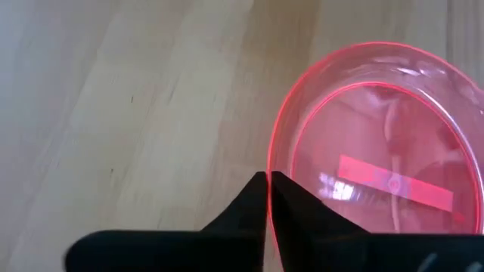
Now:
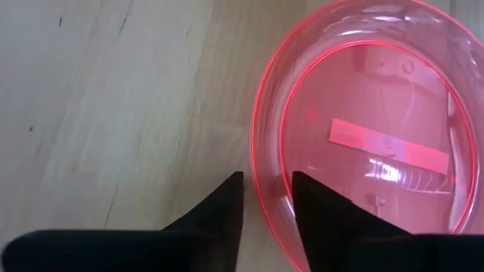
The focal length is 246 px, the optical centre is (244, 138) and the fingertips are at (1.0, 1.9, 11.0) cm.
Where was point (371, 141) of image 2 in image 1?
[377, 177]
